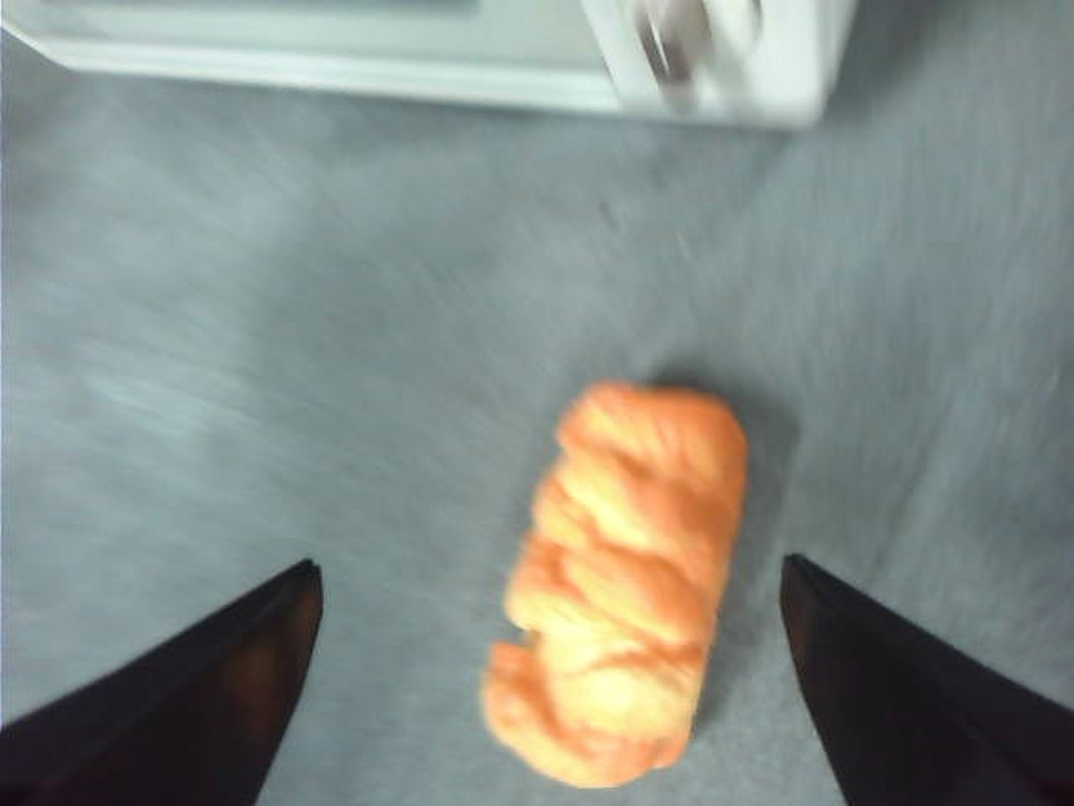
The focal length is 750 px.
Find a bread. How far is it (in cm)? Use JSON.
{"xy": [626, 580], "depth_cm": 19.8}
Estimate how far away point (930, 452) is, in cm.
22.1
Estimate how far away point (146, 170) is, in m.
0.371
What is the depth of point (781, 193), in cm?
25.9
